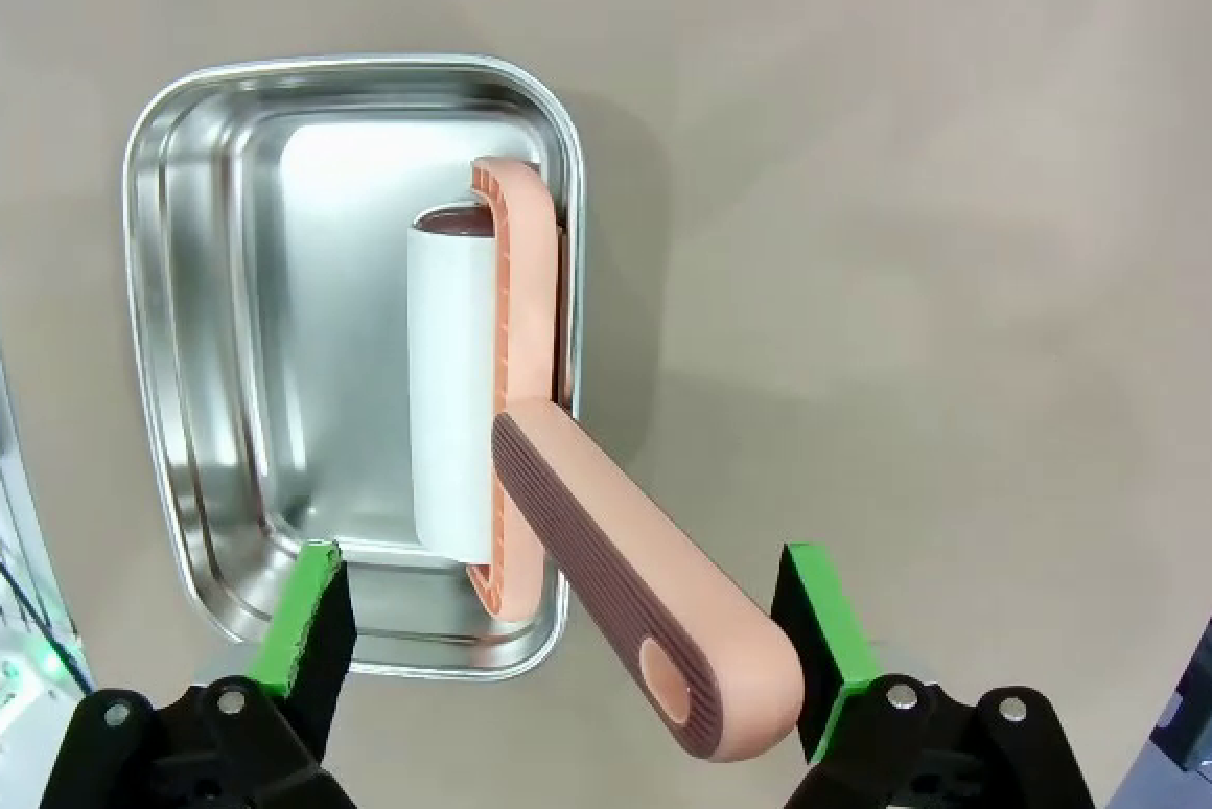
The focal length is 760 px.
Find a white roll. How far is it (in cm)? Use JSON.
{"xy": [452, 245], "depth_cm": 19.7}
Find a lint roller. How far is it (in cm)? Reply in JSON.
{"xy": [707, 655], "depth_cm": 10.1}
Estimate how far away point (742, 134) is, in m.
0.23
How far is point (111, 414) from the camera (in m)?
0.27
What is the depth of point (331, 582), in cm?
12.4
